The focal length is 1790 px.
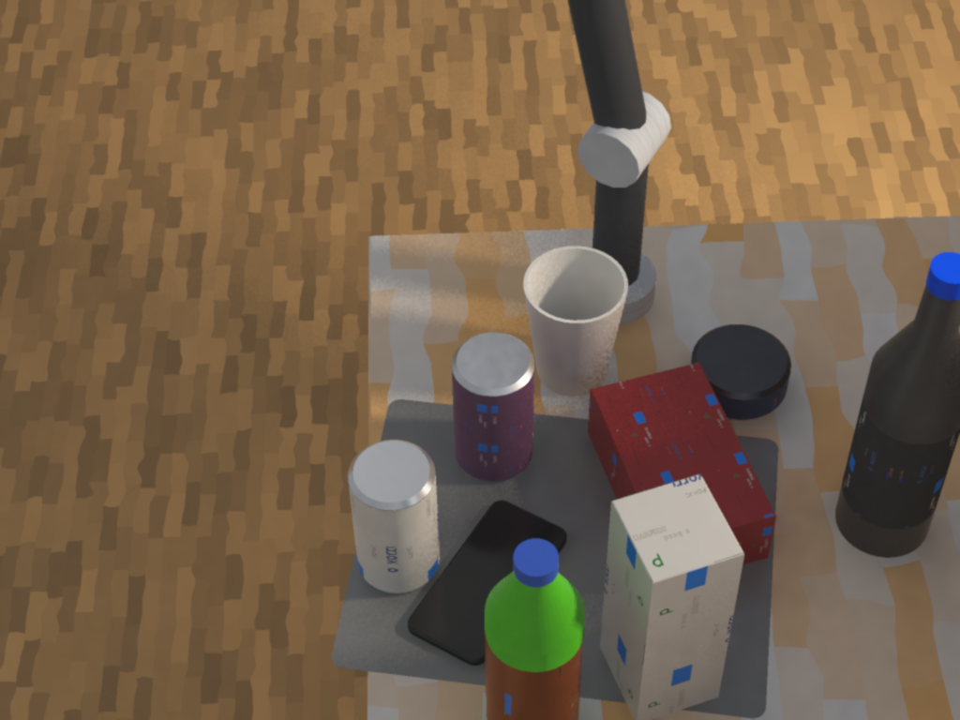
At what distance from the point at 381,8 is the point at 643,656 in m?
1.904

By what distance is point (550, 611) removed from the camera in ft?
3.927

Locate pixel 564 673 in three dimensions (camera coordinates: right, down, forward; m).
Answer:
(0.059, 0.217, 1.240)

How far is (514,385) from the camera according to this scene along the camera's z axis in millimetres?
1402

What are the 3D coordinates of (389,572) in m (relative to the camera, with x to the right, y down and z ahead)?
(-0.070, 0.165, 1.395)

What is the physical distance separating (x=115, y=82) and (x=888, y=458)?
1837 millimetres

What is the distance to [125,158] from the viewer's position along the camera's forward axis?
275.3 centimetres

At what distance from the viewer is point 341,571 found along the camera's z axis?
2265mm

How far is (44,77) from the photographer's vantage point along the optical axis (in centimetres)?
287.7

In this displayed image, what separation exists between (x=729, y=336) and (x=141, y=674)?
0.973 meters

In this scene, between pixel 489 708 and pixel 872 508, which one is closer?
pixel 489 708

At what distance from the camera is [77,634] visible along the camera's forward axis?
87.00 inches

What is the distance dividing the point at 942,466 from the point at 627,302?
33.7 cm

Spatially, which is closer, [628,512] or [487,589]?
[628,512]

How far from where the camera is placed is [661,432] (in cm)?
144.8

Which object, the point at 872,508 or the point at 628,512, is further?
the point at 872,508

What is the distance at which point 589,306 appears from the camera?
1550mm
